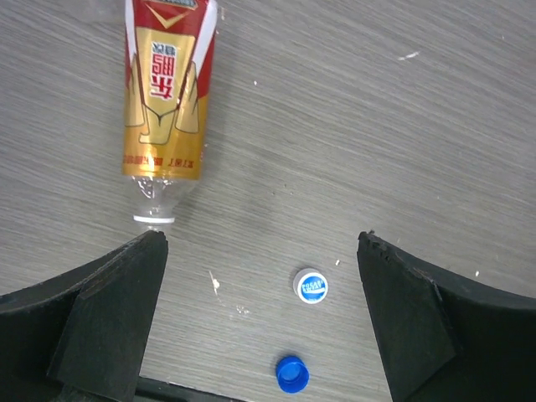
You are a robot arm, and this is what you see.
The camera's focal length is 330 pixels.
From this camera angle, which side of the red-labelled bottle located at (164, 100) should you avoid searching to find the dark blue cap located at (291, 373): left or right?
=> left
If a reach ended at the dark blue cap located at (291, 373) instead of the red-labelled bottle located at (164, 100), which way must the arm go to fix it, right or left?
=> left
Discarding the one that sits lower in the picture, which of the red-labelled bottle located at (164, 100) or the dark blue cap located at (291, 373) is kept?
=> the red-labelled bottle
